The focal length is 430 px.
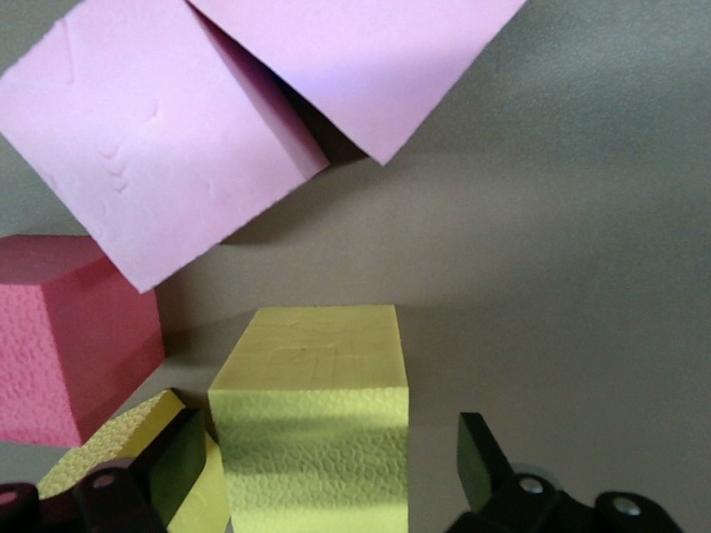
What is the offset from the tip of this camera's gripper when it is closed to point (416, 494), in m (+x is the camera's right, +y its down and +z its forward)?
(0.040, 0.053, 0.057)

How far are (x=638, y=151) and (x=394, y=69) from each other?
11.5cm

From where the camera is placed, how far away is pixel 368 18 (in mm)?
98

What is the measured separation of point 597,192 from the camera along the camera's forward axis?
0.551ft

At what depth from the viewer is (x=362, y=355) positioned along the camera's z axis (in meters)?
0.146

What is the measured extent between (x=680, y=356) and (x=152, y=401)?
0.241m

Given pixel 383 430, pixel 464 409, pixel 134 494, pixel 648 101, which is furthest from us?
pixel 464 409

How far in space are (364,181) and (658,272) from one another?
128 mm

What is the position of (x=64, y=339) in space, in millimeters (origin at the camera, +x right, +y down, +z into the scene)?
(-94, 22, 136)

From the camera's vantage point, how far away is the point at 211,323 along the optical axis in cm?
19.3

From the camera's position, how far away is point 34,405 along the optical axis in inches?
5.49

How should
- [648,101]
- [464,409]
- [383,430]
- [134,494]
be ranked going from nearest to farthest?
[134,494] → [383,430] → [648,101] → [464,409]

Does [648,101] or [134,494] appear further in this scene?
[648,101]

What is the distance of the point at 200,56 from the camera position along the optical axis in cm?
10.2

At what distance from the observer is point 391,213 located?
0.174 meters

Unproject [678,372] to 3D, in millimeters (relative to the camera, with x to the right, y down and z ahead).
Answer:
(144, 46, 192)

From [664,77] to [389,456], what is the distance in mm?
164

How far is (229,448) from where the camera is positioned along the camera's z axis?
134mm

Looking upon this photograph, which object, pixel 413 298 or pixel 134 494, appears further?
pixel 413 298

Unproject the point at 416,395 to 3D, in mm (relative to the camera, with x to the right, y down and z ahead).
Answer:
(27, 58, 201)

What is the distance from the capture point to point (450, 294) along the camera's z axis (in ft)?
0.605

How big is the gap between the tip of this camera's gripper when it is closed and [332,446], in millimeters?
32

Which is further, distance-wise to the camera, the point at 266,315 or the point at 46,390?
the point at 266,315

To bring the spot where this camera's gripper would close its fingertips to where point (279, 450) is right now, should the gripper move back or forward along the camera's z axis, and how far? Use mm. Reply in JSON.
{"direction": "back", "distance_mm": 30}

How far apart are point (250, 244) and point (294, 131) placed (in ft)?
0.215

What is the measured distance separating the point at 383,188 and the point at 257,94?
71 millimetres

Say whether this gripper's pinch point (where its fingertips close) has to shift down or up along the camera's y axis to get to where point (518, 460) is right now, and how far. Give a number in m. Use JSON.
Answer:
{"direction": "down", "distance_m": 0.031}
